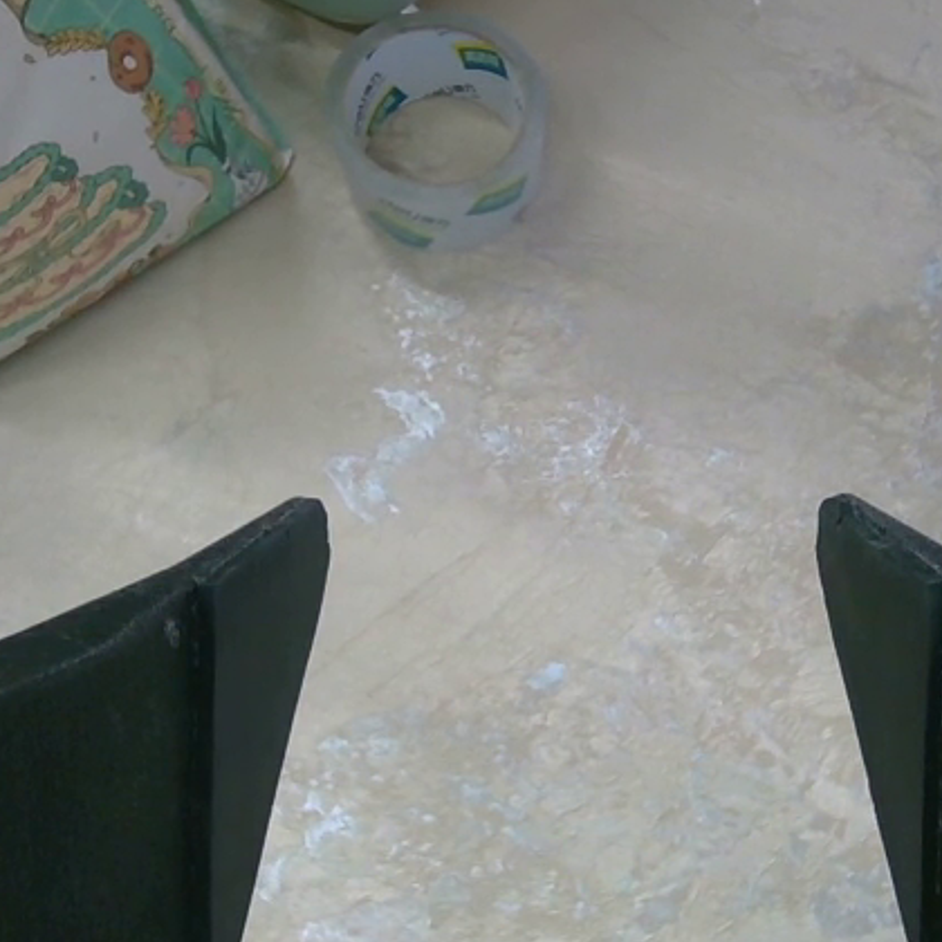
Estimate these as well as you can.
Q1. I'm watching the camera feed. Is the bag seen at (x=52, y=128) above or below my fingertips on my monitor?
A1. above

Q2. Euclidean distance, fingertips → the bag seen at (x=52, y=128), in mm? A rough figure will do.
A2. 239 mm

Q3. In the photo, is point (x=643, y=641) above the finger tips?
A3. no

